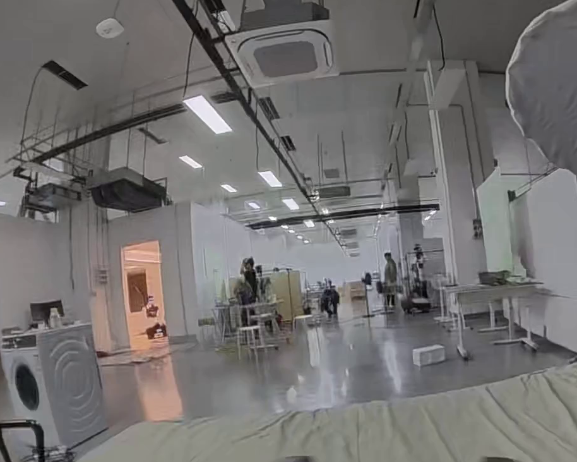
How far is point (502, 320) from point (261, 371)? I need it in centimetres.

361.4 centimetres

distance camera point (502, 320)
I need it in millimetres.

4566 millimetres

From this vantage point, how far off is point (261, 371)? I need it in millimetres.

4299 millimetres

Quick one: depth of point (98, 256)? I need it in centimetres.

763.2 centimetres

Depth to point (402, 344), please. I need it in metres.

4.507 metres

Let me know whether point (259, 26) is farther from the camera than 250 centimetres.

yes

